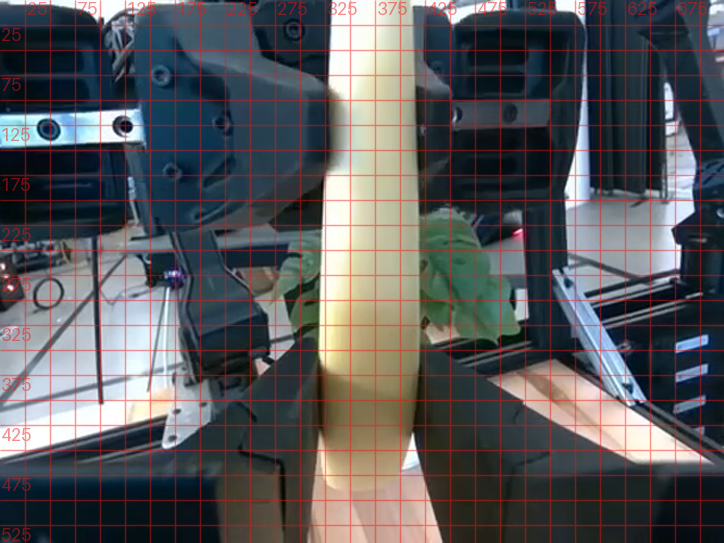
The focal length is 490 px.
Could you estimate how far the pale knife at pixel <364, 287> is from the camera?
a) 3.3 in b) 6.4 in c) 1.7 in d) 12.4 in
a
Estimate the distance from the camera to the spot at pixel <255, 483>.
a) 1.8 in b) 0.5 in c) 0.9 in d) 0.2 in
a
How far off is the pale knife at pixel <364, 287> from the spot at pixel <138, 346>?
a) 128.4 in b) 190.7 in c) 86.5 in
a
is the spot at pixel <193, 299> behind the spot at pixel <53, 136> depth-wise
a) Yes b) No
a
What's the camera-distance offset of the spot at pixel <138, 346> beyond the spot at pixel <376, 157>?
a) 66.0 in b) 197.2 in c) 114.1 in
c
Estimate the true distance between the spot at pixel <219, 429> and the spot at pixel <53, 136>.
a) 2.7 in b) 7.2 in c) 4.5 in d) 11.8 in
c
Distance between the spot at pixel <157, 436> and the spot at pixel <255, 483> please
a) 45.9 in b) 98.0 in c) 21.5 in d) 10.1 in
c
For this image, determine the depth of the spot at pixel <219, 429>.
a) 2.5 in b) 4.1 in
a
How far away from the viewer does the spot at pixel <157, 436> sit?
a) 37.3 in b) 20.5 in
b
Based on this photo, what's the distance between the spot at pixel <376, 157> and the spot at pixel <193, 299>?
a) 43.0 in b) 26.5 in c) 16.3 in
c
